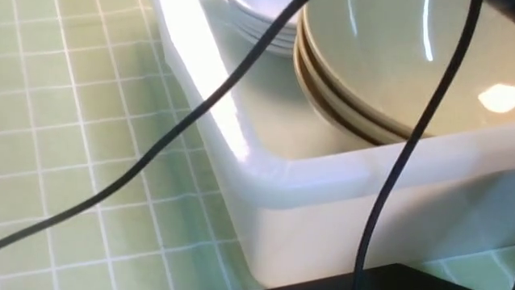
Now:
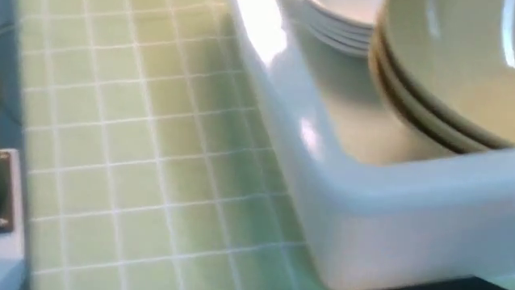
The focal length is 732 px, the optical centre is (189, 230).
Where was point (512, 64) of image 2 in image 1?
[430, 58]
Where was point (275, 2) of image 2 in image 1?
[195, 3]
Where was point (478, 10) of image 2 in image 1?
[395, 7]
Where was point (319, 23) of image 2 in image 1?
[246, 23]
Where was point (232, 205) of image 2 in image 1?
[165, 206]
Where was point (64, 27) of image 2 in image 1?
out of view
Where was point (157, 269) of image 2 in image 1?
[91, 273]
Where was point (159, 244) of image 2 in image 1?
[92, 248]
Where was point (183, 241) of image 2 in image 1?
[116, 244]
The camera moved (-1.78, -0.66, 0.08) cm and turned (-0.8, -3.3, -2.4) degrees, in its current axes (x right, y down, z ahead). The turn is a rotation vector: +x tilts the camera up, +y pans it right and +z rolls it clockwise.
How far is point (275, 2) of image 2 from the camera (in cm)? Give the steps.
In image 1: (195, 3)
Lens distortion: small
Without the rotation = (195, 3) rotated by (0.8, 3.3, 2.4) degrees = (247, -7)
Disparity in x = 247 - 275 = -28 px
Pixels from centre = 247 - 189 = 58 px
Depth = (focal length × move right - pixels from centre × move ahead) / disparity = (732 × (-1.78) - 58 × 0.08) / (-28) = (-1302.96 - 4.64) / (-28) = -1307.6 / (-28) = 46.7 cm
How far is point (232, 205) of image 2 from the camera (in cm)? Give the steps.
In image 1: (165, 206)
Lens distortion: small
Without the rotation = (165, 206) rotated by (0.8, 3.3, 2.4) degrees = (208, 196)
Disparity in x = 208 - 232 = -24 px
Pixels from centre = 208 - 189 = 19 px
Depth = (focal length × move right - pixels from centre × move ahead) / disparity = (732 × (-1.78) - 19 × 0.08) / (-24) = (-1302.96 - 1.52) / (-24) = -1304.48 / (-24) = 54.4 cm
